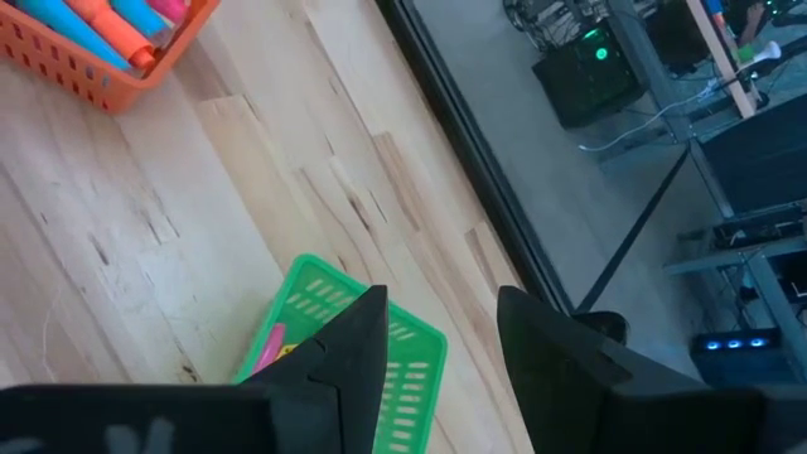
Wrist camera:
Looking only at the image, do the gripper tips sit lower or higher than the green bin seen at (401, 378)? The gripper tips are higher in the image.
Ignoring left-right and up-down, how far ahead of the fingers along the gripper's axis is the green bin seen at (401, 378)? 11.5cm from the fingertips.
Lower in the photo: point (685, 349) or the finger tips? In the photo, point (685, 349) appears lower than the finger tips.
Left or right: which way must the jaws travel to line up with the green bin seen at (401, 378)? Left, that's it.
